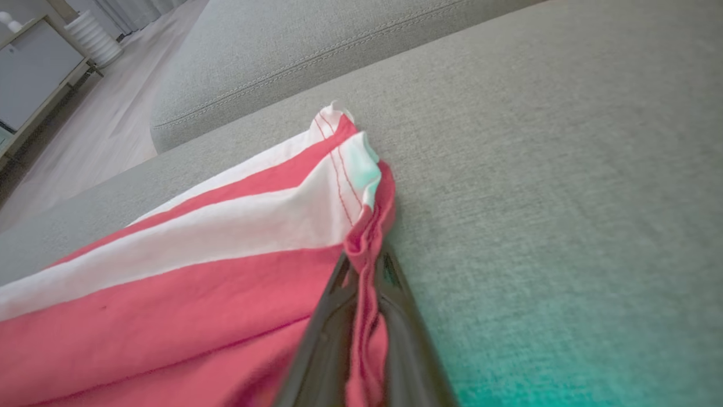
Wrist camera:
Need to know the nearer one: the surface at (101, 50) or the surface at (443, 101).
The surface at (443, 101).
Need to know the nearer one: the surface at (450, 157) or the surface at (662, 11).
The surface at (450, 157).
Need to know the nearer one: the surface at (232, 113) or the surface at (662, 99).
The surface at (662, 99).
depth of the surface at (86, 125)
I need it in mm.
1697 millimetres.
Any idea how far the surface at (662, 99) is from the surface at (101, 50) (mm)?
3470 millimetres.
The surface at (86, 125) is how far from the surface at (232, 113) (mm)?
2018 millimetres.
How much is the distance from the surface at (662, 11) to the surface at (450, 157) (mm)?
155 millimetres.
